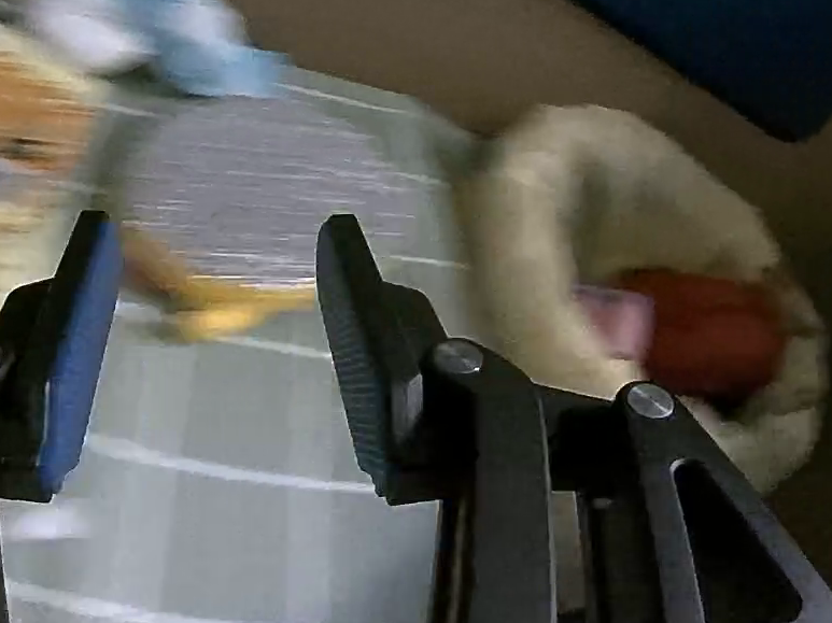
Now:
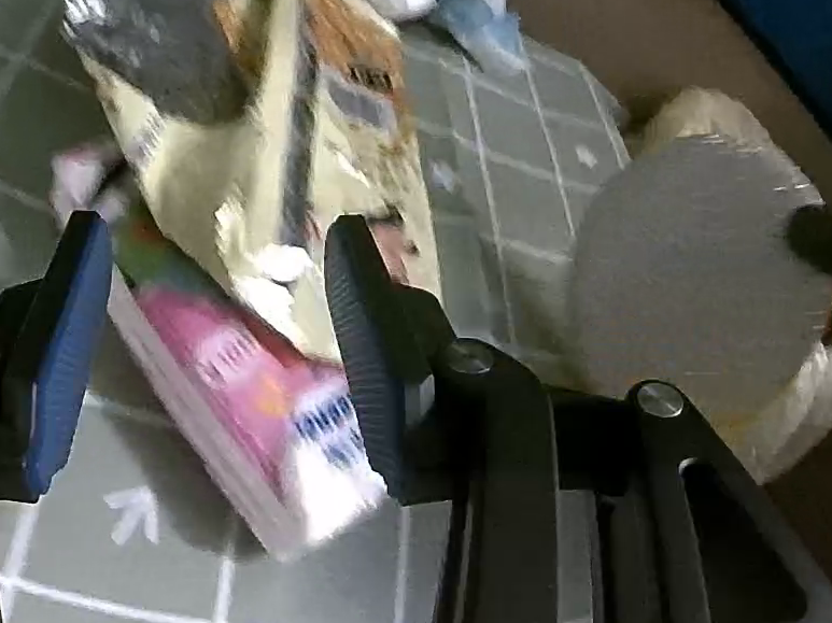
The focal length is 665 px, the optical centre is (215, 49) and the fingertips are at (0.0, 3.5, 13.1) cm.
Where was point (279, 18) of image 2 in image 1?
out of view
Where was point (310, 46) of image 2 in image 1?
out of view
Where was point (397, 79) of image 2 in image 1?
[66, 143]
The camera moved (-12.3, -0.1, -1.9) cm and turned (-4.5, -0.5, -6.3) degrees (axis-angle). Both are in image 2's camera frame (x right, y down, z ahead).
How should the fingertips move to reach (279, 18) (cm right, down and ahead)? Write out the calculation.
Same point in image 1: out of view, so can't triangulate
Depth ≈ 21.2 cm
Right of the camera = (x − centre x) × depth ÷ focal length = (279 − 215) × 21.2 ÷ 665 = 2.0 cm
Down from the camera = (y − centre y) × depth ÷ focal length = (18 − 49) × 21.2 ÷ 665 = -1.0 cm
From the fingertips = (right, down, depth) − fingertips = (2.0, -1.0, 21.2) − (0.0, 3.5, 13.1) = (2.0, -4.5, 8.1) cm
Between the fingers? no
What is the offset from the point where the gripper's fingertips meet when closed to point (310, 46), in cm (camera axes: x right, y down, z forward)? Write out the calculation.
Same point in image 1: out of view, so can't triangulate
Depth ≈ 21.6 cm
Right of the camera = (x − centre x) × depth ÷ focal length = (310 − 215) × 21.6 ÷ 665 = 3.1 cm
Down from the camera = (y − centre y) × depth ÷ focal length = (46 − 49) × 21.6 ÷ 665 = -0.1 cm
From the fingertips = (right, down, depth) − fingertips = (3.1, -0.1, 21.6) − (0.0, 3.5, 13.1) = (3.1, -3.6, 8.5) cm
Between the fingers? no
